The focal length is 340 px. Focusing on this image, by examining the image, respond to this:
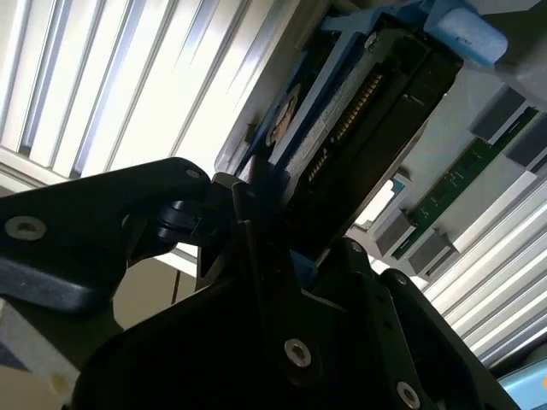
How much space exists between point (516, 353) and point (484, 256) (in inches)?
5.63

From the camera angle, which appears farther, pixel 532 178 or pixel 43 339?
pixel 532 178

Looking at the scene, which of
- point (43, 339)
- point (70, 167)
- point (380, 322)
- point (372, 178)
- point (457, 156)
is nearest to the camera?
point (43, 339)

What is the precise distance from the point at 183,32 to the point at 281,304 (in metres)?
0.21

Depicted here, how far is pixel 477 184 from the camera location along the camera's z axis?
257mm

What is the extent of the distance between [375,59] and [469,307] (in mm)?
315

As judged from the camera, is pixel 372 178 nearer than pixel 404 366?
No

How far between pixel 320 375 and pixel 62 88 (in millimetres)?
265

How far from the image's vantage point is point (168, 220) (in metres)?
0.11

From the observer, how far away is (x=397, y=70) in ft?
0.30

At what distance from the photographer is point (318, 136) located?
0.374 feet

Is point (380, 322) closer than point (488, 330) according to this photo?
Yes

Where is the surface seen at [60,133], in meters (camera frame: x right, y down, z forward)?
(-0.162, -0.054, 0.256)

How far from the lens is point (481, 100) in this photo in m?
0.23

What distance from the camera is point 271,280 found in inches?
3.12

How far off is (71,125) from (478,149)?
298 millimetres

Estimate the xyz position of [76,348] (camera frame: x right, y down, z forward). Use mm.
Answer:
(-35, 26, 59)

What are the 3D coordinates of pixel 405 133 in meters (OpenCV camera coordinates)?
(0.038, -0.020, 0.097)

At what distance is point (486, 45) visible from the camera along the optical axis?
8.7 cm

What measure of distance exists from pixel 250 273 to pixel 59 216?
0.146 ft

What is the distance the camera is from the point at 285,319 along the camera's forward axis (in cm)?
7.0

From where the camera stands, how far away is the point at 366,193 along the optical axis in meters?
0.11

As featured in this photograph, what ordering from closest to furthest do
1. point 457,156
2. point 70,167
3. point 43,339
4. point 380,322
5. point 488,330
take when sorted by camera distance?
point 43,339
point 380,322
point 457,156
point 70,167
point 488,330
